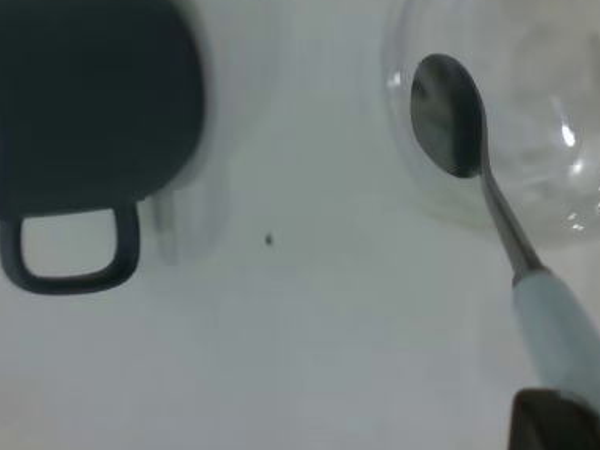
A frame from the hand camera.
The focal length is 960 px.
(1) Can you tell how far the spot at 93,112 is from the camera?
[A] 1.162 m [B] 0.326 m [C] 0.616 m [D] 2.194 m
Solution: [B]
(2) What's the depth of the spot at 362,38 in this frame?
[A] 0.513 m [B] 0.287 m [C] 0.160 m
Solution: [B]
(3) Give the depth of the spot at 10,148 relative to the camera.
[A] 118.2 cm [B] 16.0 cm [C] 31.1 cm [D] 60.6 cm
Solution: [C]
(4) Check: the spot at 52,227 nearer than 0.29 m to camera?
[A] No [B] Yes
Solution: [A]
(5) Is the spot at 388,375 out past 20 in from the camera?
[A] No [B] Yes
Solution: [A]
